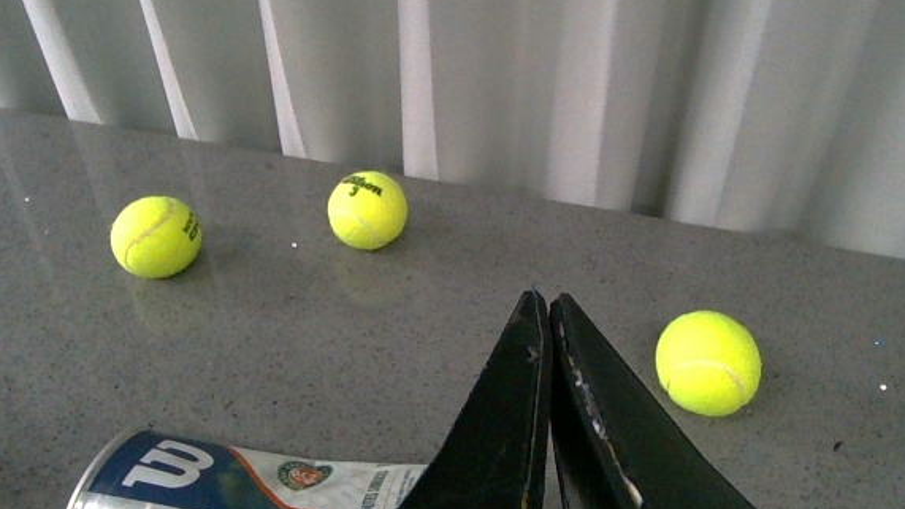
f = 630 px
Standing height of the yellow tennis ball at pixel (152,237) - 6.2 centimeters
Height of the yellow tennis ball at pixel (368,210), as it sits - 6.4 centimeters
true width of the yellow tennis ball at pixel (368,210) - 6.9 centimeters
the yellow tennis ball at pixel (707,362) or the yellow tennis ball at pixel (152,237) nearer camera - the yellow tennis ball at pixel (707,362)
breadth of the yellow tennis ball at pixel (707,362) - 6.7 centimeters
